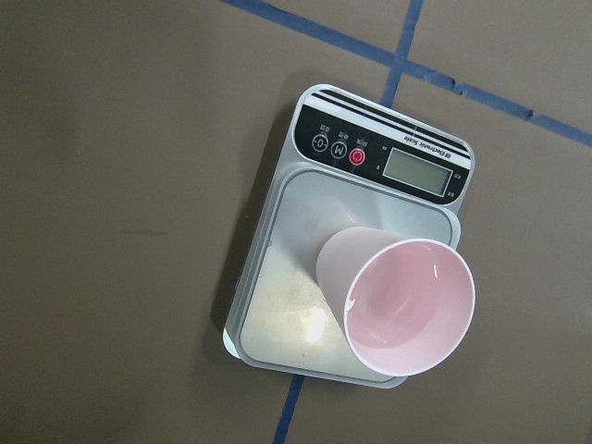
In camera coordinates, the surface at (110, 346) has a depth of 31.3 centimetres.
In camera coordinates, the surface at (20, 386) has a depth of 30.4 centimetres.
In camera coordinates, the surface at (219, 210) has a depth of 31.2 centimetres.
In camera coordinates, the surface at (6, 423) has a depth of 30.6 centimetres.
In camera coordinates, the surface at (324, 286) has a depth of 27.1 centimetres.
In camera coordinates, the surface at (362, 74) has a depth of 31.6 centimetres.
